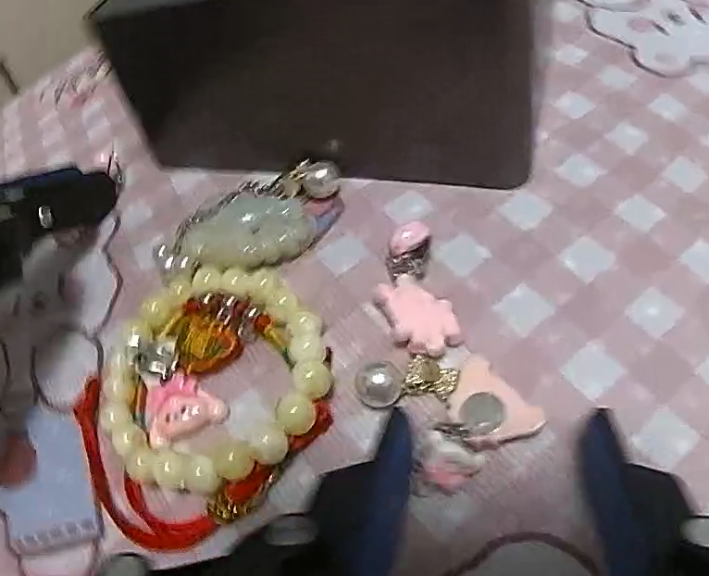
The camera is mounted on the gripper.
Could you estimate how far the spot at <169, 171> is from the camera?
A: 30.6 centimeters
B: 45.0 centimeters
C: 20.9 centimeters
C

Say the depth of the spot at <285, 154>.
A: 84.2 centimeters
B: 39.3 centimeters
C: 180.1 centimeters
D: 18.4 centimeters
D

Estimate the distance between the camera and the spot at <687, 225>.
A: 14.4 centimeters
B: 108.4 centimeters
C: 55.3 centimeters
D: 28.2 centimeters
A

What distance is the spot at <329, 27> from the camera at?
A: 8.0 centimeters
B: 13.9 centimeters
B

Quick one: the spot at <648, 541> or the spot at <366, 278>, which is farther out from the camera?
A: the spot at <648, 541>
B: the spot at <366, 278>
B

